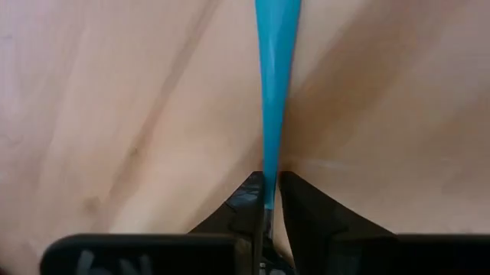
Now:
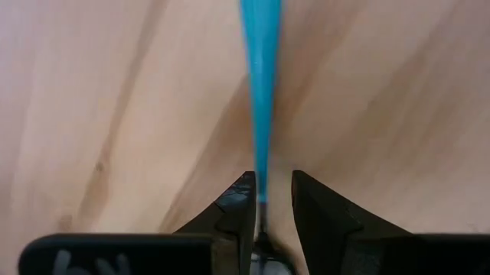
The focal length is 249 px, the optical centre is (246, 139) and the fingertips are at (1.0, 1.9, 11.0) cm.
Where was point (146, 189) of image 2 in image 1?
[179, 180]
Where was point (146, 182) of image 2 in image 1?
[180, 172]
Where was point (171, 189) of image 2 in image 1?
[205, 183]
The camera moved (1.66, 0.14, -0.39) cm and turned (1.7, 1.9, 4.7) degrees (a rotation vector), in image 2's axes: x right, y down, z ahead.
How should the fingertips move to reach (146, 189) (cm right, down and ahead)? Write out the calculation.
Match in image 1: (179, 180)
Lens distortion: small
Without the rotation = (179, 180) rotated by (-1.7, -1.9, -4.7) degrees = (174, 194)
Parallax in x = 174 - 146 = 28 px
Pixels from centre = 174 - 246 = -72 px
Depth = (focal length × move right - pixels from centre × move ahead) / parallax = (249 × 1.66 - (-72) × (-0.39)) / 28 = (413.34 - 28.08) / 28 = 385.26 / 28 = 13.8 cm
Right of the camera = (x - centre x) × depth / focal length = (146 - 246) × 13.8 / 249 = -5.5 cm
Down from the camera = (y - centre y) × depth / focal length = (189 - 139) × 13.8 / 249 = 2.8 cm
From the fingertips = (right, down, depth) - fingertips = (-5.5, 2.8, 13.8) - (1.0, 1.9, 11.0) = (-6.5, 0.9, 2.8) cm
Between the fingers? no
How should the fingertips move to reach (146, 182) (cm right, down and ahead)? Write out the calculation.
Match in image 1: (180, 172)
Lens distortion: small
Without the rotation = (180, 172) rotated by (-1.7, -1.9, -4.7) degrees = (174, 186)
Parallax in x = 174 - 146 = 28 px
Pixels from centre = 174 - 246 = -72 px
Depth = (focal length × move right - pixels from centre × move ahead) / parallax = (249 × 1.66 - (-72) × (-0.39)) / 28 = (413.34 - 28.08) / 28 = 385.26 / 28 = 13.8 cm
Right of the camera = (x - centre x) × depth / focal length = (146 - 246) × 13.8 / 249 = -5.5 cm
Down from the camera = (y - centre y) × depth / focal length = (182 - 139) × 13.8 / 249 = 2.4 cm
From the fingertips = (right, down, depth) - fingertips = (-5.5, 2.4, 13.8) - (1.0, 1.9, 11.0) = (-6.5, 0.5, 2.8) cm
Between the fingers? no
